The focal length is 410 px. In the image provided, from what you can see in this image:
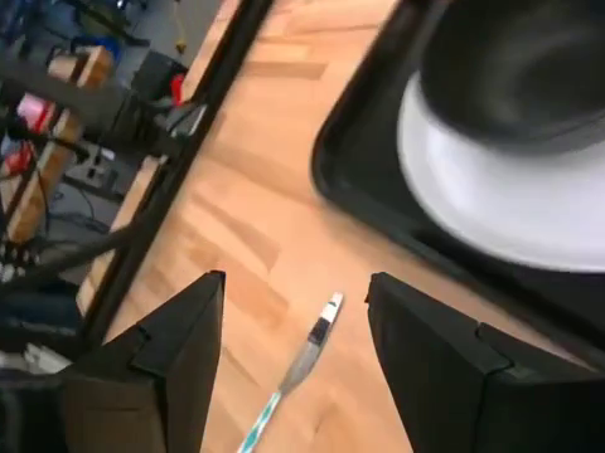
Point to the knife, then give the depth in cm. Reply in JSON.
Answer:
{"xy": [304, 361], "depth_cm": 37.8}

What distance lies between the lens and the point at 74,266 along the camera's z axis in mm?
589

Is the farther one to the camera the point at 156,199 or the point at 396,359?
the point at 156,199

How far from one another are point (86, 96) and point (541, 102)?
0.532 metres

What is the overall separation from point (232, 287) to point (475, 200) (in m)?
0.282

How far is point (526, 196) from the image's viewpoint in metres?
0.297

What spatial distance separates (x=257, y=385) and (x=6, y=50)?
529 millimetres

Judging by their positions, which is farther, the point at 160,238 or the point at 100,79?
the point at 100,79

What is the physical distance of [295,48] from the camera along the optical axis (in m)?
0.558

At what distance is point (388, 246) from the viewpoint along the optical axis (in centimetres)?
36.2

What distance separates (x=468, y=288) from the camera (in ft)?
0.970

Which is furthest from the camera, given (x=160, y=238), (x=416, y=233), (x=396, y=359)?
(x=160, y=238)

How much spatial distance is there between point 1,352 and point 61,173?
1.010 meters

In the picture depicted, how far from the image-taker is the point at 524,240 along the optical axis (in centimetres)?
28.7

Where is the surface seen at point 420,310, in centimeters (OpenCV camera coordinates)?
(2.3, 1.7, 8.5)

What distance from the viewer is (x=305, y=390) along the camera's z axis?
1.201 ft

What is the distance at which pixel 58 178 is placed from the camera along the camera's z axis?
1.394 meters

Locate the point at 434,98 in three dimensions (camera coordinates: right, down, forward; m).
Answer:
(0.089, -0.087, 0.287)
